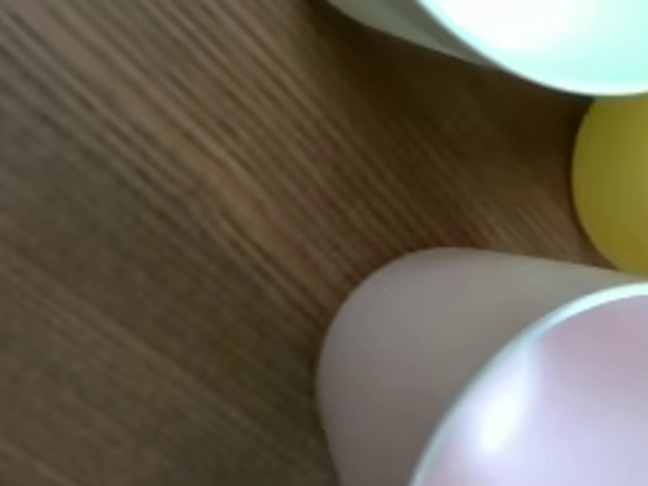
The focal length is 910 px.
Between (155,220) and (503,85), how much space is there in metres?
0.081

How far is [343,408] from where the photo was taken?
168 mm

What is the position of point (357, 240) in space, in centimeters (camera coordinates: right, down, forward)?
(0.8, -0.1, 20.3)

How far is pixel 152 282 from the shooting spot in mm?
194

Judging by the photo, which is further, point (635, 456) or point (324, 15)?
point (324, 15)

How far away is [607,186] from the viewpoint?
0.633 feet

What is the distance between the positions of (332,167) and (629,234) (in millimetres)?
65

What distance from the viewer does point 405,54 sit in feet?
0.650

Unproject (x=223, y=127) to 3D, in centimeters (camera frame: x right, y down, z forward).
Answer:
(-1.9, -2.3, 19.2)

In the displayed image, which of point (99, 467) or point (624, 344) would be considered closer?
point (624, 344)

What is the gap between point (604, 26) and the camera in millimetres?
132

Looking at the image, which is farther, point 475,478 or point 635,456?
point 475,478

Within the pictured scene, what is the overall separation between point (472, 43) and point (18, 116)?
0.102m

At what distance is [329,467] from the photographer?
0.211 meters

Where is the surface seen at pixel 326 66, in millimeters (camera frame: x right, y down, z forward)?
(1, -37, 195)

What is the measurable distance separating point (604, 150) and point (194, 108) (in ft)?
0.283

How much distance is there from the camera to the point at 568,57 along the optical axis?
0.407 feet

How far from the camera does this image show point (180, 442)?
20.2 centimetres

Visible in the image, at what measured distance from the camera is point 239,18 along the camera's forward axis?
0.189 m

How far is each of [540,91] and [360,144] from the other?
1.75 inches

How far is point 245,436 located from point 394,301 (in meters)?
0.054
